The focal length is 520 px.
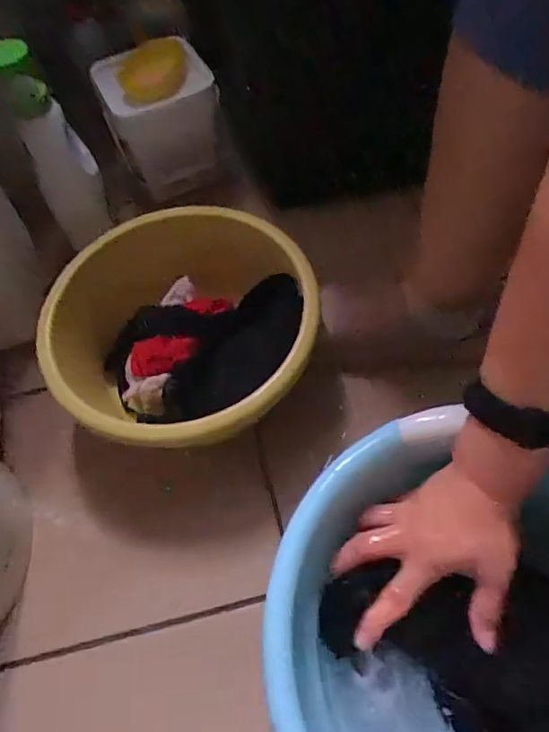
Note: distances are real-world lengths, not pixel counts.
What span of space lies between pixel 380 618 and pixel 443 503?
9.9 centimetres

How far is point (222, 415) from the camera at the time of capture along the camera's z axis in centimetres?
49.1

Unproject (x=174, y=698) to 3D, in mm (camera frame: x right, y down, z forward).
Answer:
(-98, 327, 514)

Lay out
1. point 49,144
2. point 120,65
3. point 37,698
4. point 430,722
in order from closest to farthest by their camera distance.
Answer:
point 430,722
point 37,698
point 49,144
point 120,65

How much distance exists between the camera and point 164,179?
787 millimetres

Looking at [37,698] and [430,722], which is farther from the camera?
[37,698]

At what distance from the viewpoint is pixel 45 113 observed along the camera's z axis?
1.968 ft

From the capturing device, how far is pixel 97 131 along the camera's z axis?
2.278 ft

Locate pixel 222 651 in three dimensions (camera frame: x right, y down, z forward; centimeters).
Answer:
(-5.3, 28.8, 52.6)

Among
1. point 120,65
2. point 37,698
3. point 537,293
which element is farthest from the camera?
point 120,65

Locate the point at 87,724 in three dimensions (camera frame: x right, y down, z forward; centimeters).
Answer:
(-17.7, 33.9, 49.4)

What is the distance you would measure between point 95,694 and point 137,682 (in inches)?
1.57

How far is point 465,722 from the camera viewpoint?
421mm

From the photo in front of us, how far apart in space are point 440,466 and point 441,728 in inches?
8.10

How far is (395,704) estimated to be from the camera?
0.427m

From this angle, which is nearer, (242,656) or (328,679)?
(328,679)

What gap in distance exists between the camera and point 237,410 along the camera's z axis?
0.494m

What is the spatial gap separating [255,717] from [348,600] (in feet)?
0.641

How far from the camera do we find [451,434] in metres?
0.438

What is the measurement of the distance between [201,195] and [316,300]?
1.359 ft

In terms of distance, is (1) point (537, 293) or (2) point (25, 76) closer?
(1) point (537, 293)

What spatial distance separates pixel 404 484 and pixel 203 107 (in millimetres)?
527

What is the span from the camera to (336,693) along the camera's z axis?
0.428 meters
